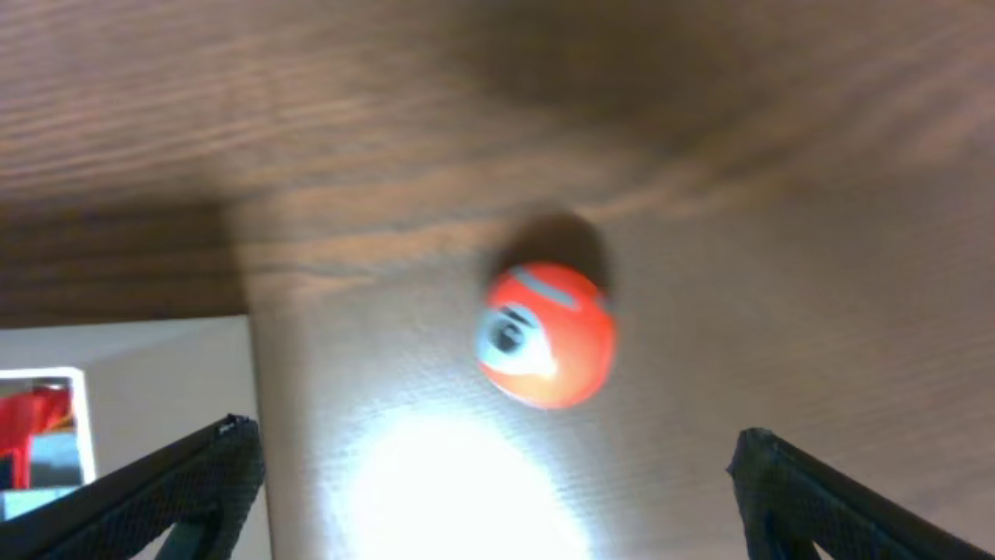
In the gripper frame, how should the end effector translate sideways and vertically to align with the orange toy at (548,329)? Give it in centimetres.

2.0 centimeters right and 2.5 centimeters down

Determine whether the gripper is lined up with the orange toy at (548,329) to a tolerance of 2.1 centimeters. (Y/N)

N

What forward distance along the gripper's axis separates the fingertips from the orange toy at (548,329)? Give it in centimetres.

9.2 centimeters

